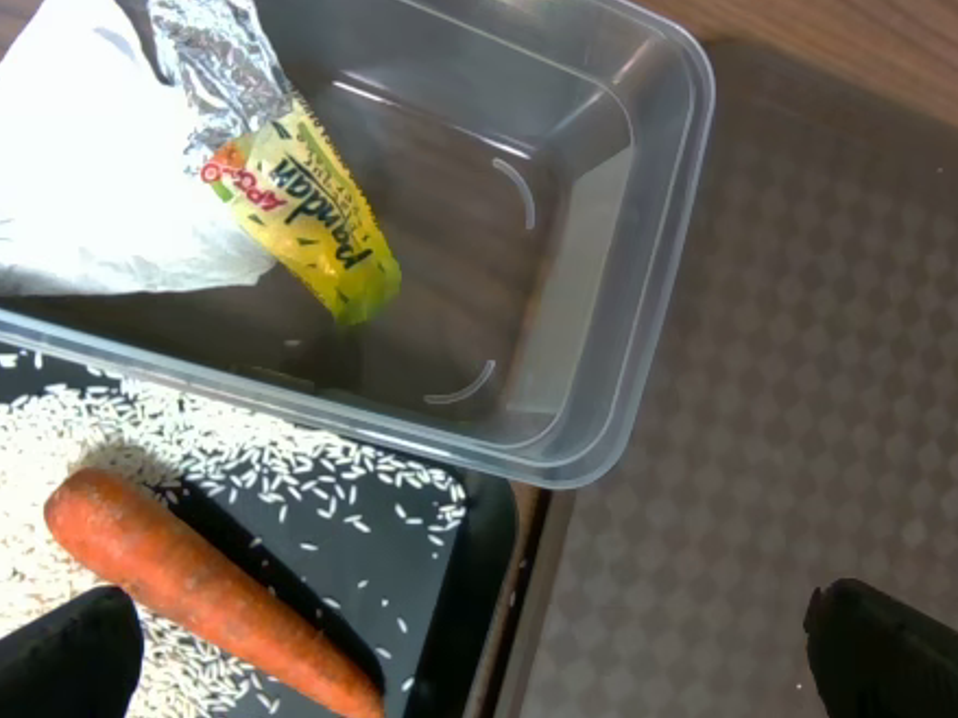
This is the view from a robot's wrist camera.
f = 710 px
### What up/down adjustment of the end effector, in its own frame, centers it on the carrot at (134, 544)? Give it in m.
0.073 m down

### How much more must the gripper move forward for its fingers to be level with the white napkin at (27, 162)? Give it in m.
0.168 m

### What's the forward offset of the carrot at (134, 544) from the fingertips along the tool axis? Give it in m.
0.103 m

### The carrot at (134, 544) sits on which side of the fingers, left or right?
left

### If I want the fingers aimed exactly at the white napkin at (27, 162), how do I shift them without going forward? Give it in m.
0.148 m to the left, 0.032 m up

